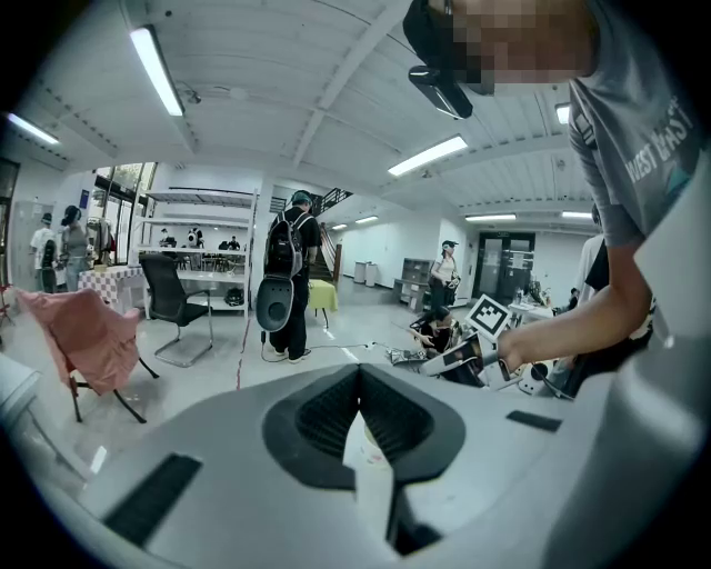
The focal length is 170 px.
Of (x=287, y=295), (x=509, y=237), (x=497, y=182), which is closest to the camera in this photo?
(x=287, y=295)

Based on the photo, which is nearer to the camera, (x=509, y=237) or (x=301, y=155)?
(x=301, y=155)

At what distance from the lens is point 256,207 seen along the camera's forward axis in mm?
2473

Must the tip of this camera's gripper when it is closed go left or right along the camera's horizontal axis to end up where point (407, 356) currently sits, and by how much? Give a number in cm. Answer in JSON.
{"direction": "right", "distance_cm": 55.5}

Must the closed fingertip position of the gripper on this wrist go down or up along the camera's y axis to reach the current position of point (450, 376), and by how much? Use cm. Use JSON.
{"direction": "down", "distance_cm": 12.4}

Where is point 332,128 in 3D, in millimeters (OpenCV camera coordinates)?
(-318, -2032, 1743)

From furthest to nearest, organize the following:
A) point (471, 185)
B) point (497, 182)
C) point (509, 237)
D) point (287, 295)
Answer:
1. point (509, 237)
2. point (471, 185)
3. point (497, 182)
4. point (287, 295)

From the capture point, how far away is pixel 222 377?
1.05m

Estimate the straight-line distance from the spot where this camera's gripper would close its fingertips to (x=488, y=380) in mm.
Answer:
268

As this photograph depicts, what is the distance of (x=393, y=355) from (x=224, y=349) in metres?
1.84

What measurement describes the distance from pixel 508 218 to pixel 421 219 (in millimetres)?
1947

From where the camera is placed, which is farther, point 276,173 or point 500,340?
point 276,173

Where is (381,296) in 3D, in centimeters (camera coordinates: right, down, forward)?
(62.3, 35.8, 416.9)

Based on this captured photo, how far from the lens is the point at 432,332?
1.74 meters

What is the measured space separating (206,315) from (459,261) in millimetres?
5484

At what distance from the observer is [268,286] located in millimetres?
1329

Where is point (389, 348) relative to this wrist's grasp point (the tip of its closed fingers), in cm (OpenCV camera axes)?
(39.4, 77.0, 186.0)

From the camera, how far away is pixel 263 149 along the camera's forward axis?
2160mm

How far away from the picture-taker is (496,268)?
159.52 inches

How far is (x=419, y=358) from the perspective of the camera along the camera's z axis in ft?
5.27

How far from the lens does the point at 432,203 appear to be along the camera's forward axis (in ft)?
11.77

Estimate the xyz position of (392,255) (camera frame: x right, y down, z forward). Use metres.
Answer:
(1.009, -0.759, 4.616)

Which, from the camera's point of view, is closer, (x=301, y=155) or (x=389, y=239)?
(x=301, y=155)

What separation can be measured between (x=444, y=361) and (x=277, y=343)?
1667mm

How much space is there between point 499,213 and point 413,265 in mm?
2250

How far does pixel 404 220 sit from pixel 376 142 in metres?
2.49

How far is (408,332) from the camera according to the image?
8.154ft
